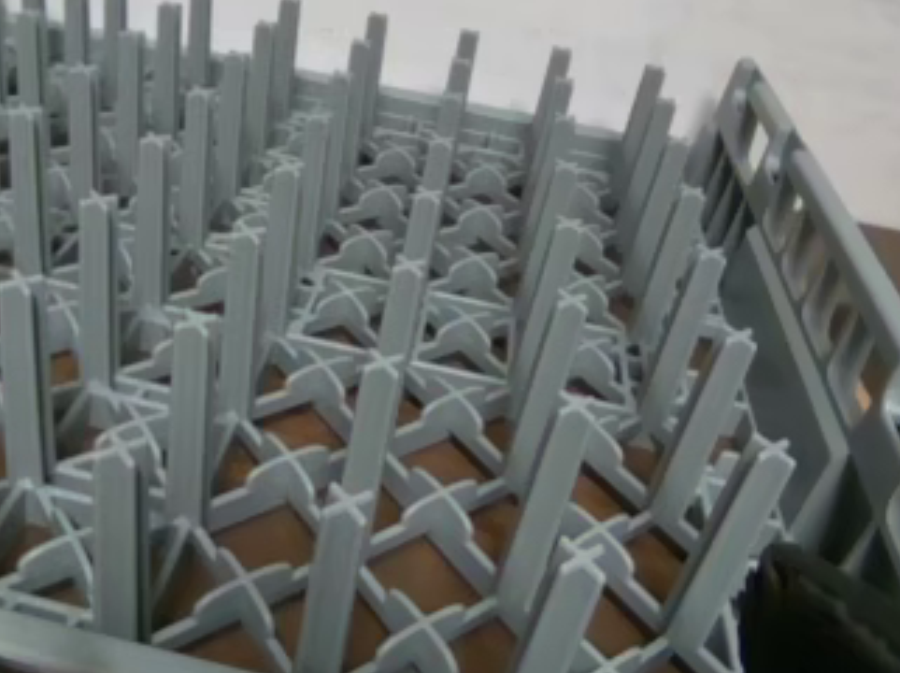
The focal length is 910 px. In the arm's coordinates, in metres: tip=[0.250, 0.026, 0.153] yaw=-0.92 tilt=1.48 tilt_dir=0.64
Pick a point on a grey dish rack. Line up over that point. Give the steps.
Grey dish rack: at (262, 408)
Going straight down, the gripper lands: below the picture
Error right in the picture ~ -0.016 m
Error up in the picture ~ 0.210 m
Picture right, in the arm's axes = (cos(yaw), sin(yaw)) = (cos(-0.92), sin(-0.92)) = (0.606, -0.796)
Picture up, in the arm's axes = (-sin(yaw), cos(yaw)) = (0.796, 0.606)
Move = error right * picture right + error up * picture up = -0.016 * (0.606, -0.796) + 0.210 * (0.796, 0.606) = (0.157, 0.140) m
Goal = tip + move = (0.250, 0.026) + (0.157, 0.140) = (0.407, 0.166) m
Distance to move = sqrt(0.157**2 + 0.140**2) = 0.210 m
Lined up before the move (within 0.02 m)? 0.210 >= 0.02, so no
